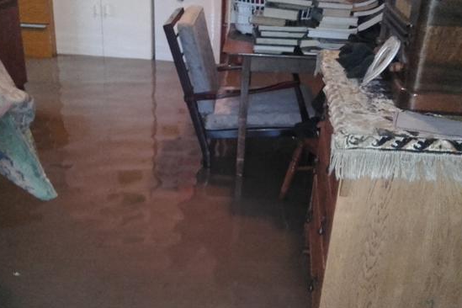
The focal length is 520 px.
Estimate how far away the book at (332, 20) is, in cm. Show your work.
Edges: (312, 17), (356, 25)
Real size ≈ 21.6 cm
Size in pixels = √((356 - 312)² + (25 - 17)²) = 45 px
Depth = focal length · real size / size in pixels = 520 · 21.6 / 45 = 249.6 cm
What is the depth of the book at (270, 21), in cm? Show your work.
Edges: (251, 20), (285, 21)
Real size ≈ 17.2 cm
Size in pixels = √((285 - 251)² + (21 - 20)²) = 34 px
Depth = focal length · real size / size in pixels = 520 · 17.2 / 34 = 263.1 cm
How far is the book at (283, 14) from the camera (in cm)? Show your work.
Edges: (263, 11), (298, 16)
Real size ≈ 17.7 cm
Size in pixels = √((298 - 263)² + (16 - 11)²) = 35 px
Depth = focal length · real size / size in pixels = 520 · 17.7 / 35 = 263.0 cm
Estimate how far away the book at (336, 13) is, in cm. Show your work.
Edges: (318, 12), (350, 14)
Real size ≈ 15.4 cm
Size in pixels = √((350 - 318)² + (14 - 12)²) = 32 px
Depth = focal length · real size / size in pixels = 520 · 15.4 / 32 = 250.2 cm
